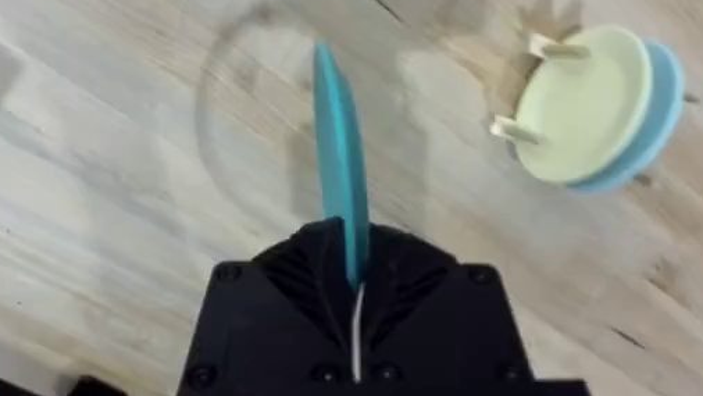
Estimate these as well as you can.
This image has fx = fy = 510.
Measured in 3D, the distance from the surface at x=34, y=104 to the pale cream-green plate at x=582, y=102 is 0.398 m.
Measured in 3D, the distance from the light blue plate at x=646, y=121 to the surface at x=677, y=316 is 0.292 m.
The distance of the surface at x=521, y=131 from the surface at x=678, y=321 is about 0.294 m.
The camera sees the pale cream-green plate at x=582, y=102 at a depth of 0.352 m.
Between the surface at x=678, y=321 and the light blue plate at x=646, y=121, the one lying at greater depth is the surface at x=678, y=321.
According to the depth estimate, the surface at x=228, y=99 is 0.394 m from the camera.
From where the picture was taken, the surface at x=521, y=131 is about 0.394 m away.
